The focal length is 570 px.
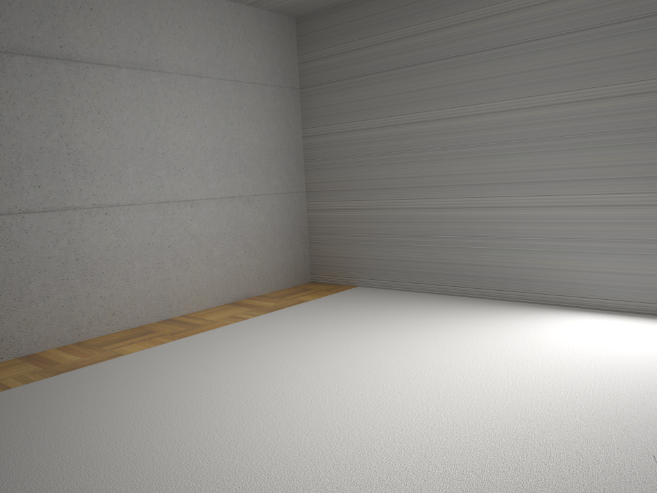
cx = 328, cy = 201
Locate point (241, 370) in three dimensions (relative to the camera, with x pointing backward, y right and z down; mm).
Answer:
(-3708, -568, 1104)

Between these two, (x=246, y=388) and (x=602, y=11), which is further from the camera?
(x=602, y=11)

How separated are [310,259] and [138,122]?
2.65 meters

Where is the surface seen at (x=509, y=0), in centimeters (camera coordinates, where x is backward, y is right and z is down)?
(-502, 161, -178)

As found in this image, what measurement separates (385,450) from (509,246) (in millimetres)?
3095

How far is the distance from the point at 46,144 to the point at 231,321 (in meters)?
2.12

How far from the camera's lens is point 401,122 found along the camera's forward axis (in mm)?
5837

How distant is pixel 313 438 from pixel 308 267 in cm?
414

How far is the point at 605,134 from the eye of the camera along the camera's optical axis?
15.1ft

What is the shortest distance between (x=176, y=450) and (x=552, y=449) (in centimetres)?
167

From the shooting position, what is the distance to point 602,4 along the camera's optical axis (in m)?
4.54

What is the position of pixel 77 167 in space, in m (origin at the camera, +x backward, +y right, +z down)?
(-4.68, -2.07, -0.28)

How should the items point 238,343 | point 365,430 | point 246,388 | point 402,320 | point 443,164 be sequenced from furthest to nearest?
point 443,164 > point 402,320 > point 238,343 > point 246,388 > point 365,430

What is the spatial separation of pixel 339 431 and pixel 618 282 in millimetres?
3002

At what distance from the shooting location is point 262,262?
6.23m

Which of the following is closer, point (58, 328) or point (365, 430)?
point (365, 430)

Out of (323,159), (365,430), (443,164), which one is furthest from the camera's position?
(323,159)

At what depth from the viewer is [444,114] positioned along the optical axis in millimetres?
5515

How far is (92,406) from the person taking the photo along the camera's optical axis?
3229 mm

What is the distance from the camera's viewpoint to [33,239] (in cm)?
441

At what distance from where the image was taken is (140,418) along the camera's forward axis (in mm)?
3014

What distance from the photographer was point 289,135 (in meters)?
6.59

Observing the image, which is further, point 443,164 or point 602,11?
point 443,164
